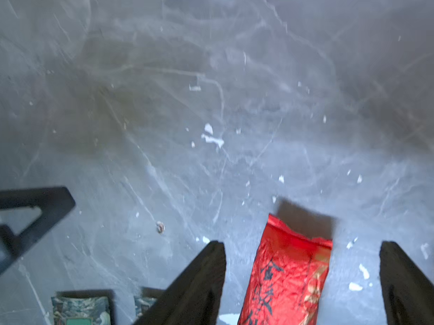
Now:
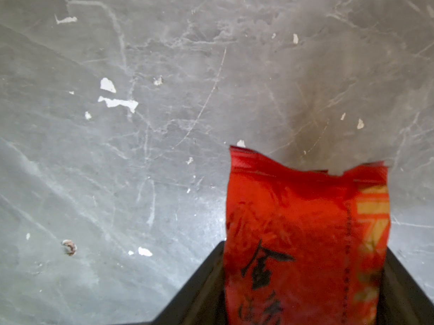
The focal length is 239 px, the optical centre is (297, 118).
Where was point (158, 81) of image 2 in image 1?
[239, 131]
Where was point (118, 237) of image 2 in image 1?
[192, 227]
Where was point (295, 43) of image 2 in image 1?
[324, 122]
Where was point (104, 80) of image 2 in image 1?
[208, 125]
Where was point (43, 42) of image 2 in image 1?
[179, 98]
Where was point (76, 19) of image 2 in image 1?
[200, 89]
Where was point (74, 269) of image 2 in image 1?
[159, 244]
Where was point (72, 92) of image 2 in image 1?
[187, 129]
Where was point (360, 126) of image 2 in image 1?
[359, 180]
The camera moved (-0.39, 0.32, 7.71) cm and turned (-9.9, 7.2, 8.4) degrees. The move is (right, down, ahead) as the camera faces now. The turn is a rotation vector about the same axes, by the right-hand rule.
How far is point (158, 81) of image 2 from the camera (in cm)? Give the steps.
Match in image 1: (239, 131)
Lens distortion: small
With the camera's turn undone = (239, 131) rotated by (9.9, -7.2, -8.4) degrees = (205, 100)
Parallax in x = 205 - 158 = 47 px
Pixels from centre = 205 - 297 = -92 px
Depth = (focal length * move right - pixels from centre * move ahead) / parallax = (239 * (-0.39) - (-92) * 7.71) / 47 = (-93.21 - (-709.32)) / 47 = 616.11 / 47 = 13.1 cm
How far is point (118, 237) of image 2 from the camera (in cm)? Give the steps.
Match in image 1: (192, 227)
Lens distortion: small, but non-square pixels can throw off triangulation
Estimated depth ≈ 14.8 cm
